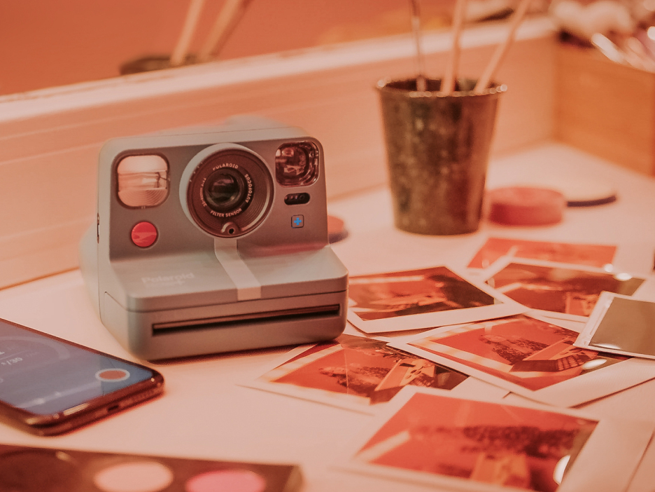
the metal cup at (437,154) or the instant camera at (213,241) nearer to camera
instant camera
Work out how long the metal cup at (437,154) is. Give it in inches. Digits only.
3.6
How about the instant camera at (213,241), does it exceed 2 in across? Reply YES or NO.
YES.
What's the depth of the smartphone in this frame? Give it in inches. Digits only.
20.4
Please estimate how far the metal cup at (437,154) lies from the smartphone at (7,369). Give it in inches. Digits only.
11.8
